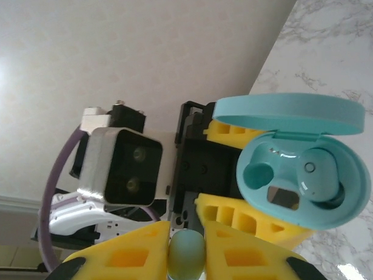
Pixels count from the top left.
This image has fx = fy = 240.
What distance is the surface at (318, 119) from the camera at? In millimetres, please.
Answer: 76
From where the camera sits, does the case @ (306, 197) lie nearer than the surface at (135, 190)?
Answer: yes
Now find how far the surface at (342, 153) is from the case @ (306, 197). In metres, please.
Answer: 0.022
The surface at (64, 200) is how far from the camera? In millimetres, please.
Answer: 373
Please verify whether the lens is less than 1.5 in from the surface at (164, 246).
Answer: no
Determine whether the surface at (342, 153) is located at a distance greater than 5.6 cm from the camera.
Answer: yes
